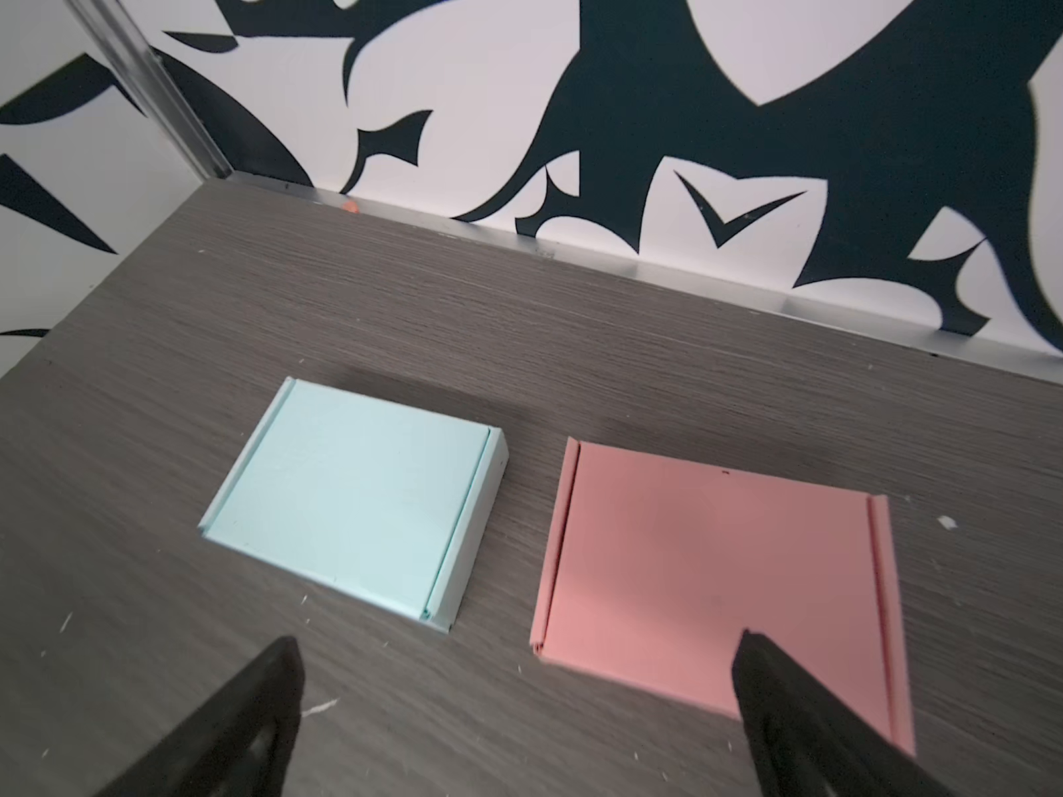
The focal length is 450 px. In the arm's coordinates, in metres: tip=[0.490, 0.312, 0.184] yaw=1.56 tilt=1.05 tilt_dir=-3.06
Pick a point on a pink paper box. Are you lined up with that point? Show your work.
Pink paper box: at (691, 552)
Going straight down, the gripper lands at: (570, 689)
Offset right in the picture ≈ 0.065 m
Offset up in the picture ≈ 0.051 m
Picture right, in the arm's axes = (cos(yaw), sin(yaw)) = (cos(1.56), sin(1.56)) = (0.011, 1.000)
Picture up, in the arm's axes = (-sin(yaw), cos(yaw)) = (-1.000, 0.011)
Move = offset right × picture right + offset up × picture up = 0.065 × (0.011, 1.000) + 0.051 × (-1.000, 0.011) = (-0.050, 0.066) m
Target = tip + move = (0.490, 0.312) + (-0.050, 0.066) = (0.440, 0.378) m
Length of the move = √((-0.050)² + 0.066²) = 0.083 m
Lined up (within 0.02 m)? 0.083 ≥ 0.02, so no
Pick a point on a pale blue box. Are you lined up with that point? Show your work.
Pale blue box: at (359, 491)
Going straight down, the gripper lands at: (570, 689)
Offset right in the picture ≈ -0.110 m
Offset up in the picture ≈ 0.091 m
Picture right, in the arm's axes = (cos(yaw), sin(yaw)) = (cos(1.56), sin(1.56)) = (0.011, 1.000)
Picture up, in the arm's axes = (-sin(yaw), cos(yaw)) = (-1.000, 0.011)
Move = offset right × picture right + offset up × picture up = -0.110 × (0.011, 1.000) + 0.091 × (-1.000, 0.011) = (-0.092, -0.109) m
Target = tip + move = (0.490, 0.312) + (-0.092, -0.109) = (0.398, 0.203) m
Length of the move = √((-0.092)² + (-0.109)²) = 0.143 m
Lined up (within 0.02 m)? 0.143 ≥ 0.02, so no
